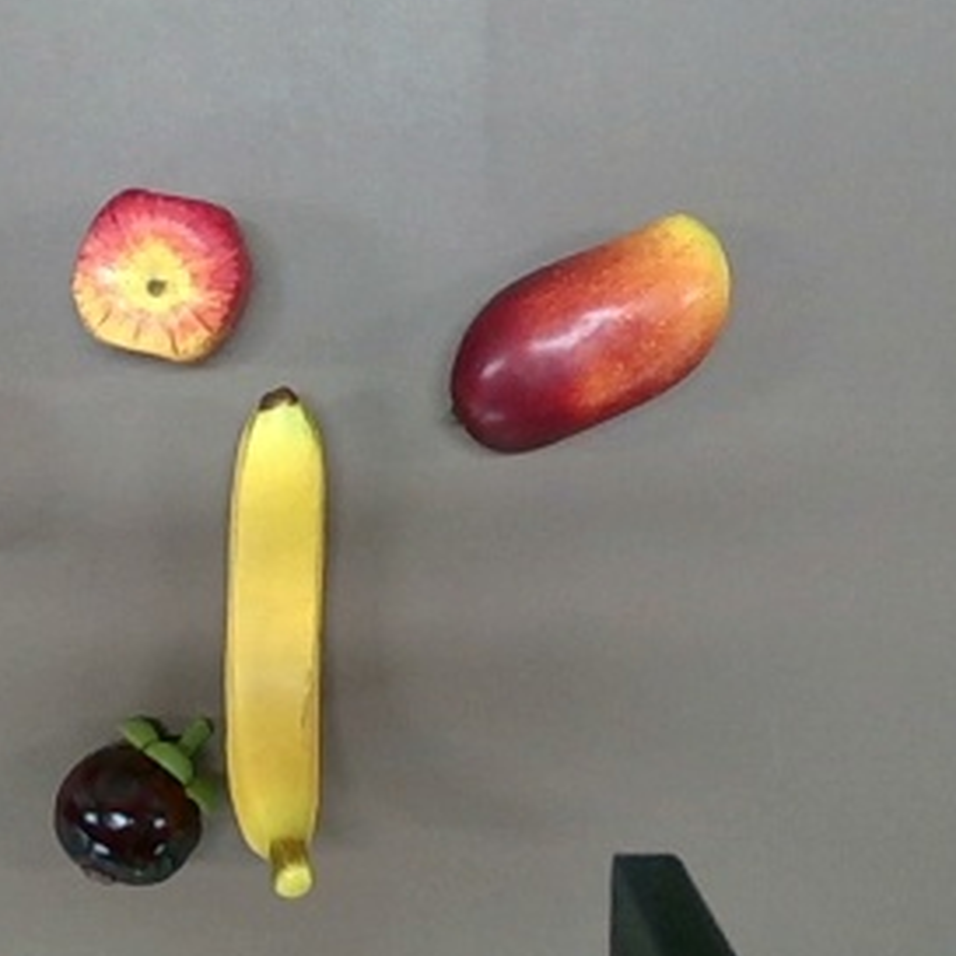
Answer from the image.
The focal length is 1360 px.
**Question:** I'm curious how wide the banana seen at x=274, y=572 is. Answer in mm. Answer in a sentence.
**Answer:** I'd put it at 37 mm.

